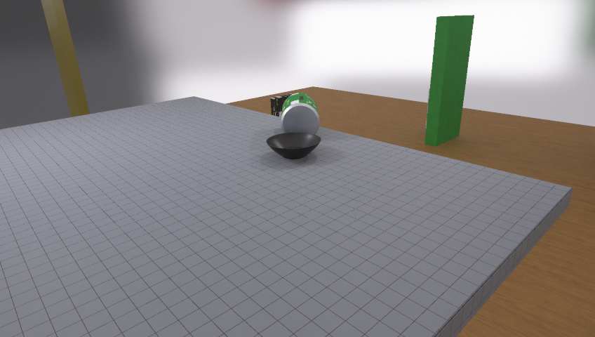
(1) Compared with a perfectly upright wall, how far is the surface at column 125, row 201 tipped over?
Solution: 90 deg
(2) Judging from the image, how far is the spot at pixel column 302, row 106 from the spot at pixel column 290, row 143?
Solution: 0.075m
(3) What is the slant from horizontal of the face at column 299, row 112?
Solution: 90 deg
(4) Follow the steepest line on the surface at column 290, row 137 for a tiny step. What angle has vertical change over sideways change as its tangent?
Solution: 50 deg
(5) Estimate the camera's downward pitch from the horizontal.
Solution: 22 deg
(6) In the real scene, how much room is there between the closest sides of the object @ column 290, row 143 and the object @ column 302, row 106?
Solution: 0.028m
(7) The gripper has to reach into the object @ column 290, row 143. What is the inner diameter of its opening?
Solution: 0.091m
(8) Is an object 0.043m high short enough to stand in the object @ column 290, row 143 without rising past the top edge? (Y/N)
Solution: N
